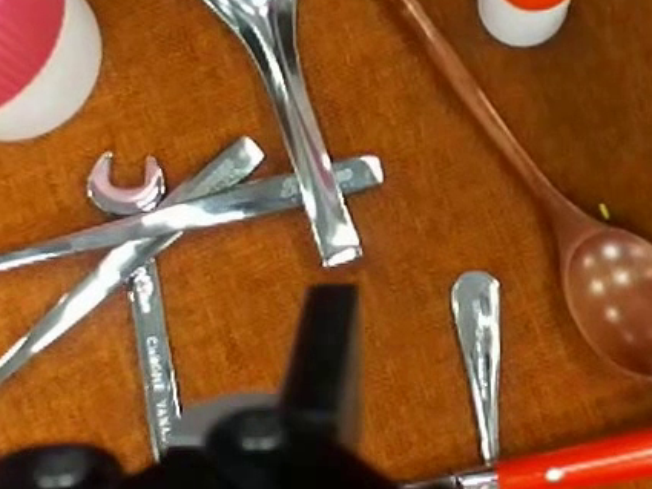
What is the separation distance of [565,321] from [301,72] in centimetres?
13.2

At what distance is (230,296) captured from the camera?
0.41 meters

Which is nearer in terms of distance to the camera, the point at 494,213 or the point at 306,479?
the point at 306,479

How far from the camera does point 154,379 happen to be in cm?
41.2

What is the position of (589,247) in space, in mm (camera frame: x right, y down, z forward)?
(93, 1, 388)

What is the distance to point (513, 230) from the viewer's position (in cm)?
40.5

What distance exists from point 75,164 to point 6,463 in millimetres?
318

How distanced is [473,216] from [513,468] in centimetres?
9.0

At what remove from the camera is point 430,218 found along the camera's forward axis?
0.41 metres

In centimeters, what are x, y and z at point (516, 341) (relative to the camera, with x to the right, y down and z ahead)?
(6.9, 3.5, 40.3)

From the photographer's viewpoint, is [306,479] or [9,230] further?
[9,230]

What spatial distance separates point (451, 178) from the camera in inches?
16.07

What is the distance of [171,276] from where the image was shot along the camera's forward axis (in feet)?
1.36

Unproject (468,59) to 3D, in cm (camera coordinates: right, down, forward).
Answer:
(5.3, -6.9, 41.1)

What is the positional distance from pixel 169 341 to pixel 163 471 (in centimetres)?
29.6

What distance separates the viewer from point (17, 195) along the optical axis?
16.70 inches

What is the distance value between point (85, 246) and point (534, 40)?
0.17 meters

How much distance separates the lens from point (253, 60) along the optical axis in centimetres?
41.4

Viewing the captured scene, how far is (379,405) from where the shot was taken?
406 millimetres

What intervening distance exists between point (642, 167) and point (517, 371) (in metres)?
0.09

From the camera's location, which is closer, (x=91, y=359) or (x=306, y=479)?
(x=306, y=479)
